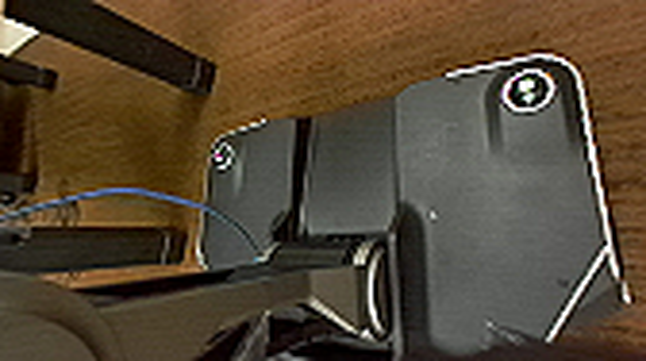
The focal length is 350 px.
**Question:** The spot at (290,278) and the spot at (459,193): which of them is farther from the lens?
**Answer:** The spot at (459,193).

**Question:** How far back from the lens is the spot at (321,28)? Give it in m.
**Answer:** About 0.790 m.

**Question:** Is it the spot at (440,97) or the spot at (67,343) that's closer to the camera?
**Answer:** The spot at (67,343).

**Question:** what depth is the spot at (359,312) at
Give it in m.
**Answer:** About 0.394 m.

